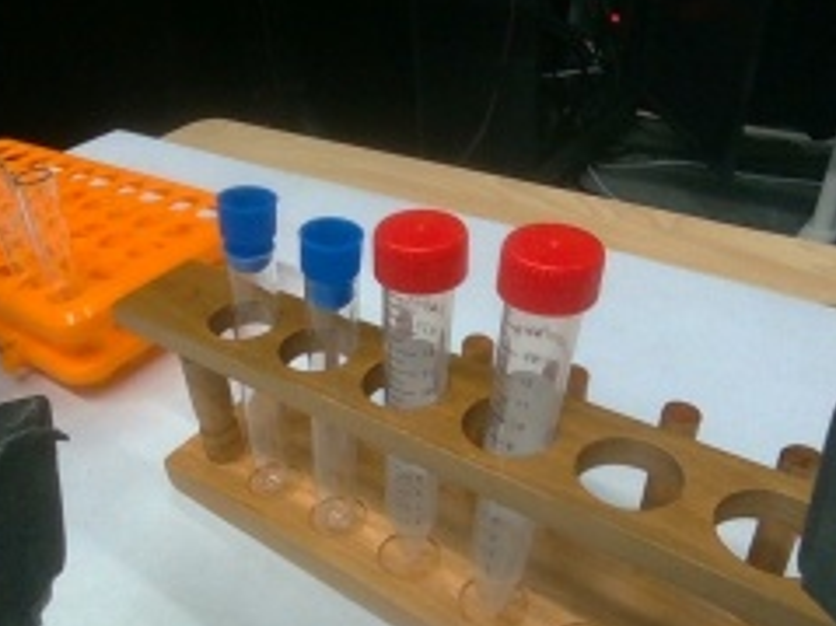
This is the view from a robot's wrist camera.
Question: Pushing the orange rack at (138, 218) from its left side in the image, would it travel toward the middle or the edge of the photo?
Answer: the middle

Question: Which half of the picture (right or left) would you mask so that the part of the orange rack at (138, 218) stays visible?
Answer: right

